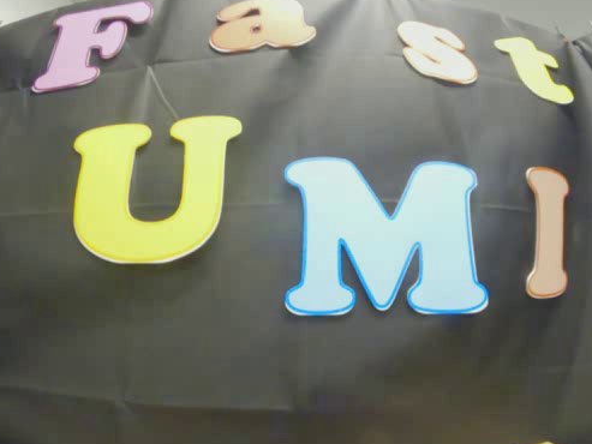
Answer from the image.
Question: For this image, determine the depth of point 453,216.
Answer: 69.3 centimetres

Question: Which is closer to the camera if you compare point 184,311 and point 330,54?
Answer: Point 184,311

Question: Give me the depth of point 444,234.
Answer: 68.3 centimetres

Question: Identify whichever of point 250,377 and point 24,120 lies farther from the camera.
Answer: Point 24,120

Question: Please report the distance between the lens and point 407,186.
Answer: 71.3 centimetres

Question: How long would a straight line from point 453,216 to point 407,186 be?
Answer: 10.7 centimetres

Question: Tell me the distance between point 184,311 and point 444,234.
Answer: 50.4 centimetres

